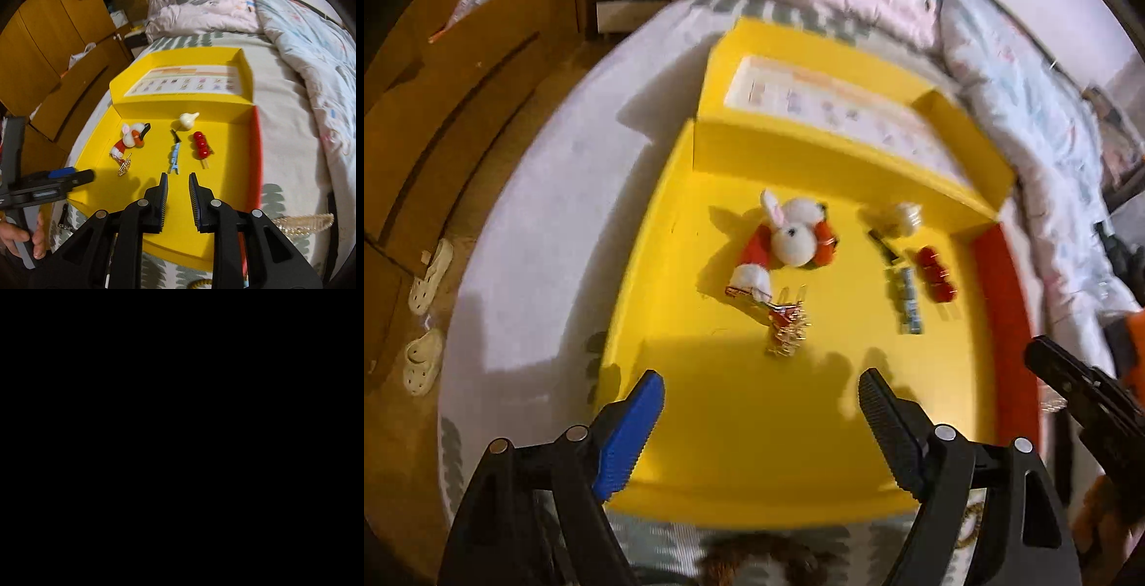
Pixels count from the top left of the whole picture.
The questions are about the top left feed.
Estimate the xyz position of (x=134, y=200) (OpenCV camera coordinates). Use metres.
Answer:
(-0.072, 0.099, 0.218)

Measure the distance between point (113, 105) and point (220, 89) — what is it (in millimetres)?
259

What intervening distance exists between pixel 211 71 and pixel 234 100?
15.1cm

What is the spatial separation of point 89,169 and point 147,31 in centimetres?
94.5

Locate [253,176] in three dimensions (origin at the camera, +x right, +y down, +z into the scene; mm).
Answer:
(109, 47, 166)

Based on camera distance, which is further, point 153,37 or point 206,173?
point 153,37

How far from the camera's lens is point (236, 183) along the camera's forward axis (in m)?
0.192

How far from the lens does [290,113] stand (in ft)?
0.749

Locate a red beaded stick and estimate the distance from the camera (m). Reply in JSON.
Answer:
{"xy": [201, 145], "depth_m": 0.227}

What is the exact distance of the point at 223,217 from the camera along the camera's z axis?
0.065m

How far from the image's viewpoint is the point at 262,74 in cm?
31.0

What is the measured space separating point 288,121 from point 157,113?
298 mm

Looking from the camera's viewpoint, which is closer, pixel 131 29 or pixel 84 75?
pixel 84 75

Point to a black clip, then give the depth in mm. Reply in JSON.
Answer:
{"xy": [175, 136], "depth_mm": 264}

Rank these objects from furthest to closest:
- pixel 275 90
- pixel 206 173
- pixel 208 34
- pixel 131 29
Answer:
pixel 131 29
pixel 208 34
pixel 275 90
pixel 206 173

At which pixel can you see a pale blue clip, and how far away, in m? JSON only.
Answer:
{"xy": [174, 158], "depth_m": 0.232}

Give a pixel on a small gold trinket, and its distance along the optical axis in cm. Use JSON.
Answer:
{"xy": [125, 168], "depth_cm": 25.1}

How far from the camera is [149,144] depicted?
0.916 feet

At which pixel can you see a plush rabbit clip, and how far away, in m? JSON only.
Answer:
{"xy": [130, 136], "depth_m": 0.262}

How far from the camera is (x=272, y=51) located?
0.379 meters

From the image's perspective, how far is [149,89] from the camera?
315 millimetres

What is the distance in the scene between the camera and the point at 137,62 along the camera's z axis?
0.374 m
